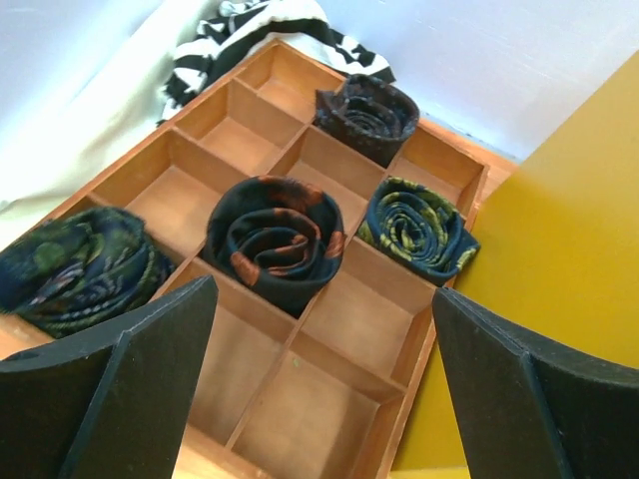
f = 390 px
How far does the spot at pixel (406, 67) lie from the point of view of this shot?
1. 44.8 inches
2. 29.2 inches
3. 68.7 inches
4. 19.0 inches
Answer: 4
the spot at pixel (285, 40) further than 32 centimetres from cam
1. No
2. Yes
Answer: 2
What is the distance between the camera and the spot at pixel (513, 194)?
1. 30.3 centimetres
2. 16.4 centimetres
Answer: 1
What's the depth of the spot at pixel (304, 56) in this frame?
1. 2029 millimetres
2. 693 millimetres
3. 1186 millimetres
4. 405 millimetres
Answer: 4
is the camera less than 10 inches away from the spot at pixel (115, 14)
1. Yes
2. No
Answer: 2
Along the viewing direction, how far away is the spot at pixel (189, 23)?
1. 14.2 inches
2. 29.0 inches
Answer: 1
